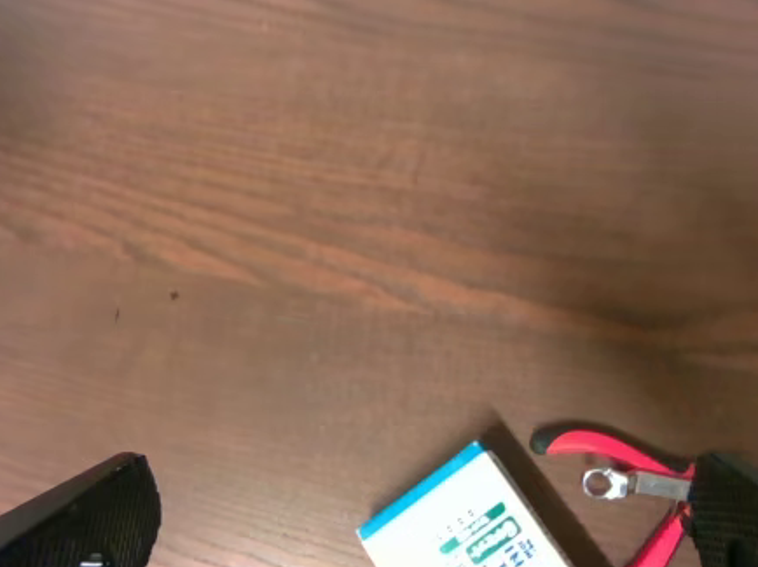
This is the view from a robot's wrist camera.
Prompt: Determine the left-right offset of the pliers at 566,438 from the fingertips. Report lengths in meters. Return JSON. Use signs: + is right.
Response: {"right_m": 0.078}

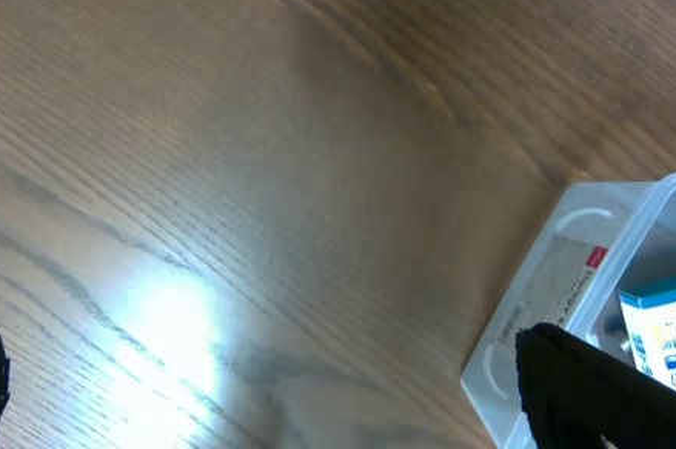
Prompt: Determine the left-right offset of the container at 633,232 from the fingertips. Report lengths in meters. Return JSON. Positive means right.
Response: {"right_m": 0.176}

